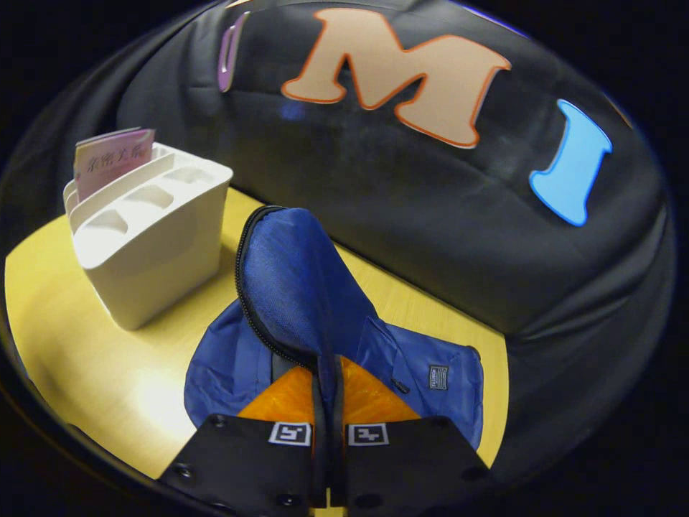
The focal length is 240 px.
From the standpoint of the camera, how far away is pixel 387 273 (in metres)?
0.496

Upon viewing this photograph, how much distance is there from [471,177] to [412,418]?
376 millimetres

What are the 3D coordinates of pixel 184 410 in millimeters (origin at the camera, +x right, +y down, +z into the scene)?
(-175, 190, 151)

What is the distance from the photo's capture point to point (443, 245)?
0.406 meters

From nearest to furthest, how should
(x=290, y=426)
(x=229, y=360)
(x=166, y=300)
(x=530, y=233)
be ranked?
(x=290, y=426) → (x=229, y=360) → (x=166, y=300) → (x=530, y=233)

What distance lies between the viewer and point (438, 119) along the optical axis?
0.273 m

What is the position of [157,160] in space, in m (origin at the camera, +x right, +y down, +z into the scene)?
(-0.334, -0.206, 0.272)

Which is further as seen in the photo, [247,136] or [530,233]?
[247,136]

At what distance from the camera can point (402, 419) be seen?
70 millimetres

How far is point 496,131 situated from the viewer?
24.3 centimetres

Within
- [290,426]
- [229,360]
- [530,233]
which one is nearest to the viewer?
[290,426]

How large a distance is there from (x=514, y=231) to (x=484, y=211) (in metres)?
0.074

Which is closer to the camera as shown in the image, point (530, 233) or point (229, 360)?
point (229, 360)

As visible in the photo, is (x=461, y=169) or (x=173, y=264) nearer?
(x=173, y=264)

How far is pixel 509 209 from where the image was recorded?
12.18 inches

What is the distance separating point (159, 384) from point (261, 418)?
225 millimetres

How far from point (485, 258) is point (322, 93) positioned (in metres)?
0.453

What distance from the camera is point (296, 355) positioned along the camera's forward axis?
0.107 m

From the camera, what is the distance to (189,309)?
268 mm

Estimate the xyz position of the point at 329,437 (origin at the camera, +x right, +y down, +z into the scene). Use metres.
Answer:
(-0.005, 0.076, 0.061)

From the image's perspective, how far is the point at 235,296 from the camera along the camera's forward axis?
1.059 feet

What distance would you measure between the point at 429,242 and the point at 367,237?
5.17 inches

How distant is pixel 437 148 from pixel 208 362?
0.452 metres
